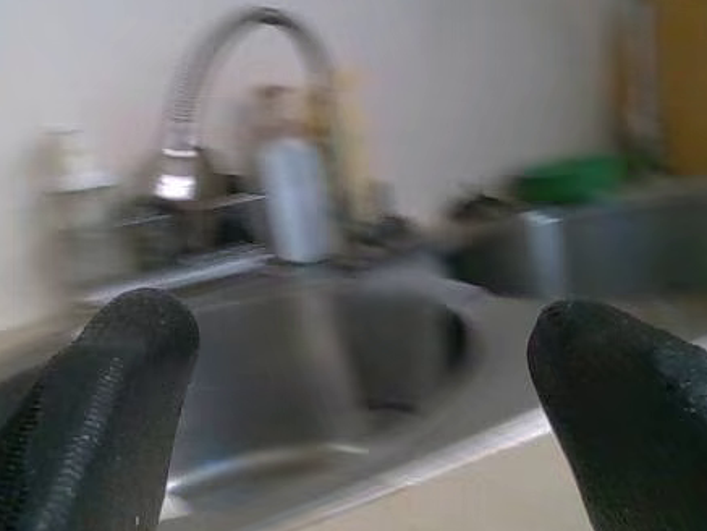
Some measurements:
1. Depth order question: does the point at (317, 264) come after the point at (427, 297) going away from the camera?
Yep.
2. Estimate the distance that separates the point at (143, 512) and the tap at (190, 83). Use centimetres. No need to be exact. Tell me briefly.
From the point at (143, 512) to the tap at (190, 83) it is 45cm.
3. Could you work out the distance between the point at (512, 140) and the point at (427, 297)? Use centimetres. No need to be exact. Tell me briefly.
A straight line from the point at (512, 140) to the point at (427, 297) would be 42cm long.
